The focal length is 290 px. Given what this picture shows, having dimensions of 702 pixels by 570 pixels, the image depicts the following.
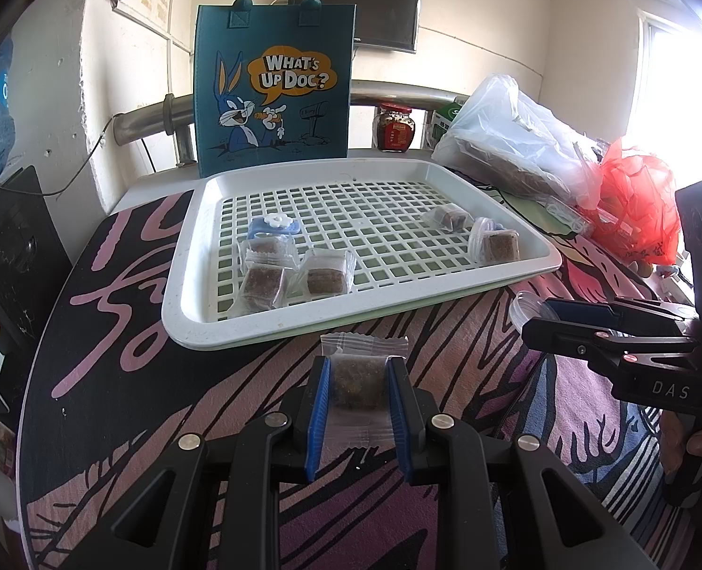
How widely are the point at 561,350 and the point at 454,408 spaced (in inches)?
2.68

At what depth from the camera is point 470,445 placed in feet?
0.210

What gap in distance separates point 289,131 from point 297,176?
156mm

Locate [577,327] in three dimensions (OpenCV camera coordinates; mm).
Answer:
(118, 21, 115)

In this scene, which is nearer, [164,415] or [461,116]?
[164,415]

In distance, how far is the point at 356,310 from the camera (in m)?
0.146

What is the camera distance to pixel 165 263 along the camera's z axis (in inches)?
8.75

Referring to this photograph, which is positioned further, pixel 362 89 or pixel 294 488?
pixel 362 89

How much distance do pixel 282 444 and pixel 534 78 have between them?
9.015 feet

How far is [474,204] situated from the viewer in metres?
0.306

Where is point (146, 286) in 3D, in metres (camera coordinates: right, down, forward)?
(-0.172, 0.000, 0.199)

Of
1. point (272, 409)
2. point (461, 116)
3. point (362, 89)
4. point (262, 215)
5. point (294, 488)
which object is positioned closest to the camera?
point (294, 488)

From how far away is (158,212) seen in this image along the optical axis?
0.292m

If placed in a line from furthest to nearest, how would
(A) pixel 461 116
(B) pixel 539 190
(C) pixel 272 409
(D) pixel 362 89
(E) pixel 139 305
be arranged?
(D) pixel 362 89 > (A) pixel 461 116 > (B) pixel 539 190 > (E) pixel 139 305 > (C) pixel 272 409

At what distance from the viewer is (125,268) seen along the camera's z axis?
21.3 centimetres

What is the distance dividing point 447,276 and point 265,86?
16.08 inches

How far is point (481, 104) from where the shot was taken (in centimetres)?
39.1

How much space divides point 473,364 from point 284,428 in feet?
0.442

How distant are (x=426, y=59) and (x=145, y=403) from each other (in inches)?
78.53

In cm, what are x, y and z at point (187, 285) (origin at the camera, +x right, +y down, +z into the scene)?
(-10.0, 0.0, 15.7)

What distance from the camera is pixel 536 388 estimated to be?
5.97 inches

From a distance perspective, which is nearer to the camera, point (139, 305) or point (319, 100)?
point (139, 305)

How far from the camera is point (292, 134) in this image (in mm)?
424
